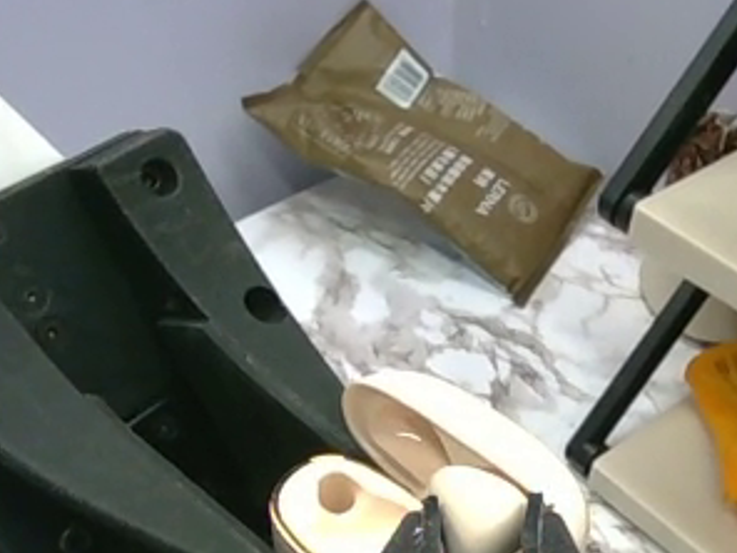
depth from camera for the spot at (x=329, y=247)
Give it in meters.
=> 0.859 meters
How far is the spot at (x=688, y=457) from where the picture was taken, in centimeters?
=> 62.0 centimeters
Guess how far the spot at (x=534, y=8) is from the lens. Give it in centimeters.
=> 90.4 centimeters
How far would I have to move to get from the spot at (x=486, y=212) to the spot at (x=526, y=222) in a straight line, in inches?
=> 1.4 inches
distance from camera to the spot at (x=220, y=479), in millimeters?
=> 227 millimeters
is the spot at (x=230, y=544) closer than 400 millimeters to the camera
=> Yes
